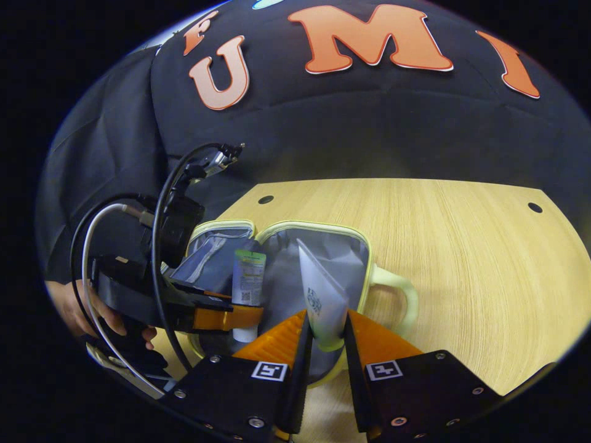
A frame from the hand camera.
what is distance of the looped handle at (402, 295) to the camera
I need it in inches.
10.0in
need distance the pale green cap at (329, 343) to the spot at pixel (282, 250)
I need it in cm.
23.9cm
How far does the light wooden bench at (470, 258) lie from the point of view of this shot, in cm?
25.9cm
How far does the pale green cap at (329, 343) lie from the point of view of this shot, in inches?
4.6in
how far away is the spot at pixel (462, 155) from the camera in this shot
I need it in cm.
39.2cm
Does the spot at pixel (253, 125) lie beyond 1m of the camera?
no
